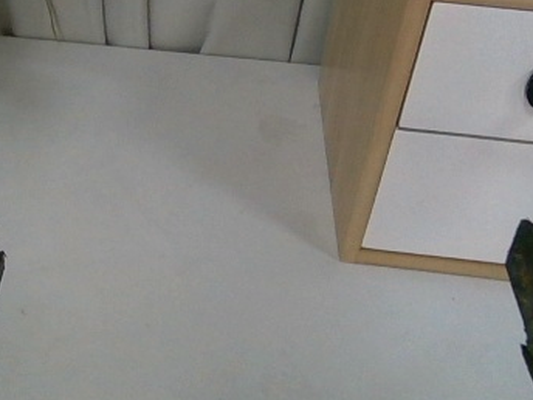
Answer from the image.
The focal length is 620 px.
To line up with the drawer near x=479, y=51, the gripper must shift right.
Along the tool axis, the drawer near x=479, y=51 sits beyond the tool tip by 23.6 centimetres.
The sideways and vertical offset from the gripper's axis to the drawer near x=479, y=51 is 15.1 centimetres to the right and 6.9 centimetres down.
